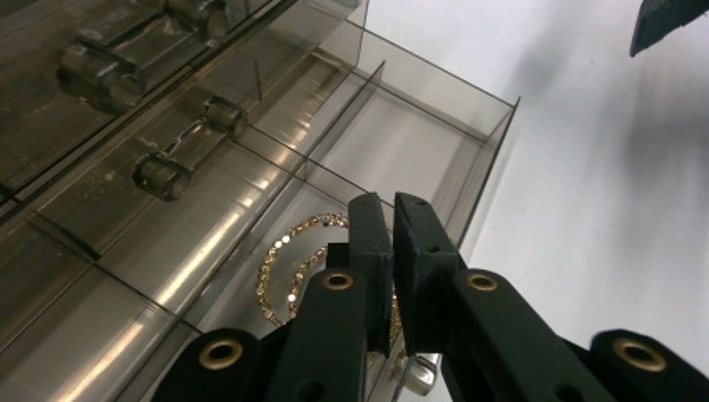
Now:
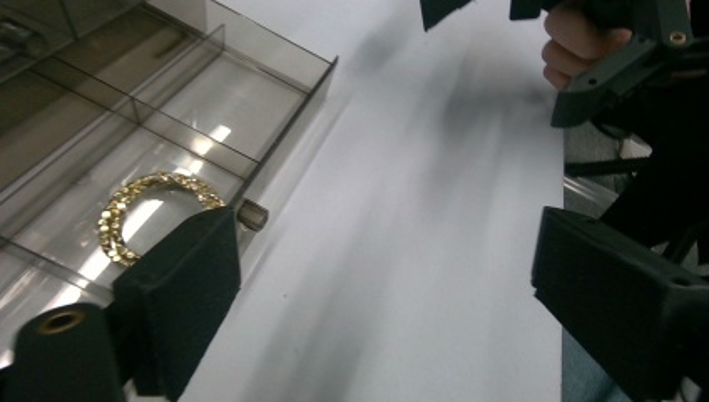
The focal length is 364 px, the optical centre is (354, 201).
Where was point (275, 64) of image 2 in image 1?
[434, 101]
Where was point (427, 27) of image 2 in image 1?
[635, 52]
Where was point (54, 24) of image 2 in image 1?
[248, 92]
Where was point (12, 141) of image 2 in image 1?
[190, 205]
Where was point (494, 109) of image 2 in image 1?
[688, 142]
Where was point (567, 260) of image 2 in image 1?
on the gripper
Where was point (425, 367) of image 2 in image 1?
out of view
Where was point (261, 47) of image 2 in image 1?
[423, 84]
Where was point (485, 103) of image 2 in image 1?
[675, 134]
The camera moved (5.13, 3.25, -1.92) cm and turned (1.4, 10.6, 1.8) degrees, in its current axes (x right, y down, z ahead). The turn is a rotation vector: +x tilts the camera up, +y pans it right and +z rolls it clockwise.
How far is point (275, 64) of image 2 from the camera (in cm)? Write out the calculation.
In image 1: (434, 101)
Lens distortion: small
Without the rotation = (434, 101) rotated by (-1.4, -10.6, -1.8) degrees = (362, 111)
Disparity in x = 362 - 275 = 87 px
Pixels from centre = 362 - 354 = 8 px
Depth = (focal length × move right - pixels from centre × move ahead) / disparity = (364 × 5.13 - 8 × (-1.92)) / 87 = (1867.32 - (-15.36)) / 87 = 1882.68 / 87 = 21.6 cm
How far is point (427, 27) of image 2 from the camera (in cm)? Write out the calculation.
In image 1: (635, 52)
Lens distortion: small
Without the rotation = (635, 52) rotated by (-1.4, -10.6, -1.8) degrees = (534, 71)
Disparity in x = 534 - 427 = 107 px
Pixels from centre = 534 - 354 = 180 px
Depth = (focal length × move right - pixels from centre × move ahead) / disparity = (364 × 5.13 - 180 × (-1.92)) / 107 = (1867.32 - (-345.6)) / 107 = 2212.92 / 107 = 20.7 cm
